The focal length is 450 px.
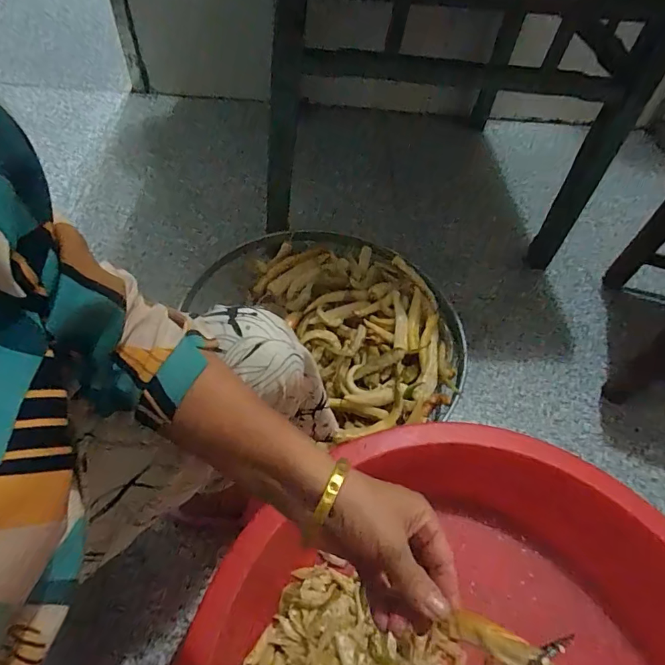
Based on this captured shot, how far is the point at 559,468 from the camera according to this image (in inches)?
25.26

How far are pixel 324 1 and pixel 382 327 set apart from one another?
1.808 feet

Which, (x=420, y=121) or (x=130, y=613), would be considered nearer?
(x=130, y=613)

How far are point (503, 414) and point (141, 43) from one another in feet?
4.551

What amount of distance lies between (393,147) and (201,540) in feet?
3.947

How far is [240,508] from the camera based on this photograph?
0.684 metres

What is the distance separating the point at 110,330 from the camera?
0.306m

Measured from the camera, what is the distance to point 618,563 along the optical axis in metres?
0.635

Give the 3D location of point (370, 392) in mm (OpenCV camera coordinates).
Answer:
(64, 99, 769)

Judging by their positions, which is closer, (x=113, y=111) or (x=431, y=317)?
(x=431, y=317)

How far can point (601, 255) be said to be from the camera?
3.824 ft

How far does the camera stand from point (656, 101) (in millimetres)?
1526

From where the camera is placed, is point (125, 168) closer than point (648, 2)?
No

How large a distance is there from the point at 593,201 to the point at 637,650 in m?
1.136

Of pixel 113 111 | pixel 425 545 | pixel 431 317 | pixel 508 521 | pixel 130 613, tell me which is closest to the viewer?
pixel 425 545

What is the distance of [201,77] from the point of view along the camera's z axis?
49.25 inches

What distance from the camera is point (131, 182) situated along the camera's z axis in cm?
117.3

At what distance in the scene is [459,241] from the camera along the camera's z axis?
44.86 inches

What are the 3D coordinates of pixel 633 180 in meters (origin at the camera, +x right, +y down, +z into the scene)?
(0.906, -0.459, 1.362)

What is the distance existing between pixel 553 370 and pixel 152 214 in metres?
0.987

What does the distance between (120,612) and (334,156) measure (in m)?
1.179

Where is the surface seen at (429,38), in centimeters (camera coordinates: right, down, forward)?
(15.8, -47.9, 72.1)

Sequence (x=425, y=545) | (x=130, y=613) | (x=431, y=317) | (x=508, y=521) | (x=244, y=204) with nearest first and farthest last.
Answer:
(x=425, y=545) → (x=130, y=613) → (x=508, y=521) → (x=431, y=317) → (x=244, y=204)
